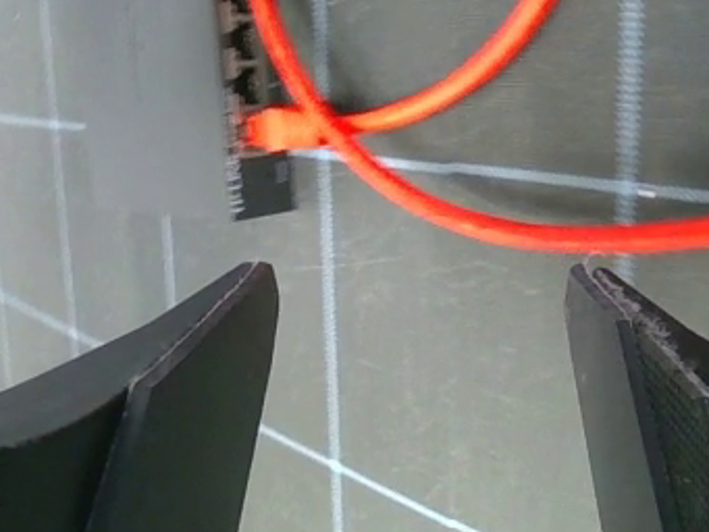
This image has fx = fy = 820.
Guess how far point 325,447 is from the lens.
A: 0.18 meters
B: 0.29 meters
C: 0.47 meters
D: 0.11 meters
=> B: 0.29 meters
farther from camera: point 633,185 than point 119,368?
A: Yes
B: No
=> A: Yes
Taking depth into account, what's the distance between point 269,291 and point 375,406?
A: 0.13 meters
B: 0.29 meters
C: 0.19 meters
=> A: 0.13 meters
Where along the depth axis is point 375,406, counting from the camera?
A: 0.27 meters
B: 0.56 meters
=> A: 0.27 meters
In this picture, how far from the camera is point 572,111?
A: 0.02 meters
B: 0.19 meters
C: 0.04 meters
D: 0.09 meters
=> B: 0.19 meters
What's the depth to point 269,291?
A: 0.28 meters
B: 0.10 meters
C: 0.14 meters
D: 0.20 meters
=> C: 0.14 meters
